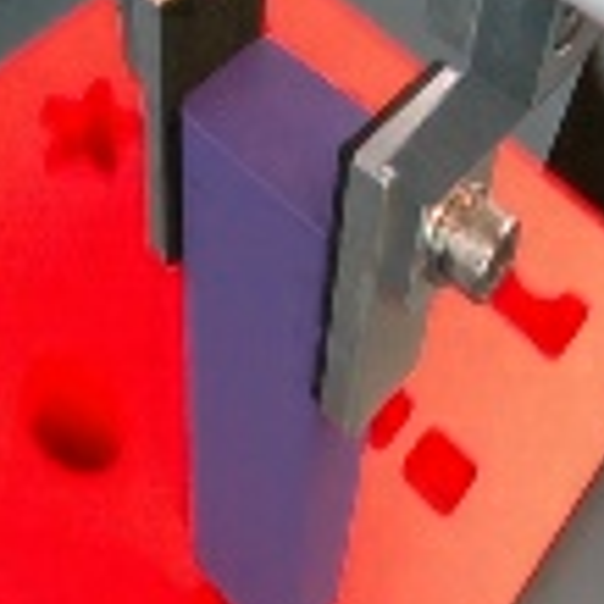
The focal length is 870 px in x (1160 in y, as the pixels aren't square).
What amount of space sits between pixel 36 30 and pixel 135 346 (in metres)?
0.192

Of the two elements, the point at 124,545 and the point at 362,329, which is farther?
the point at 124,545

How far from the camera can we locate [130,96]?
0.326m

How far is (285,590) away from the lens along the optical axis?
7.33 inches

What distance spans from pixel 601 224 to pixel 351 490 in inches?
7.19

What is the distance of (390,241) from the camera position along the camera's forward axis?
0.121 meters

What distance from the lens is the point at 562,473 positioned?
0.269 metres

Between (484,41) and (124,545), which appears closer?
(484,41)

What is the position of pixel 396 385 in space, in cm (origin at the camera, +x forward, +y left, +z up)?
(14.3, -1.5, -1.0)

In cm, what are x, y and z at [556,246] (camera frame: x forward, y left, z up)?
(31.9, -8.9, 1.4)

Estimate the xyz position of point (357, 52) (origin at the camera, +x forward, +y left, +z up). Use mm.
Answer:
(356, -21, 72)

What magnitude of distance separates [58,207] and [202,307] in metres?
0.149

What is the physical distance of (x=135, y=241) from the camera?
0.290 metres

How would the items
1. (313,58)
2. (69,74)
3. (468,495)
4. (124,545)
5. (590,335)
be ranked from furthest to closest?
(313,58)
(69,74)
(590,335)
(468,495)
(124,545)

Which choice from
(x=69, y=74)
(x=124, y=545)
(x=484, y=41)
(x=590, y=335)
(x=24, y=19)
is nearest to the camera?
(x=484, y=41)

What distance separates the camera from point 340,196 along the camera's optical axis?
0.124 metres

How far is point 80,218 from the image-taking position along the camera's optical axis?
0.292 metres

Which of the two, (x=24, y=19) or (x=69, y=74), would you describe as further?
(x=24, y=19)

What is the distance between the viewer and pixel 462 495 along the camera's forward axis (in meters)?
0.273

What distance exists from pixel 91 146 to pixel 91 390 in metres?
0.095

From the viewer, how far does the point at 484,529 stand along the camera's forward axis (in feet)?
0.837
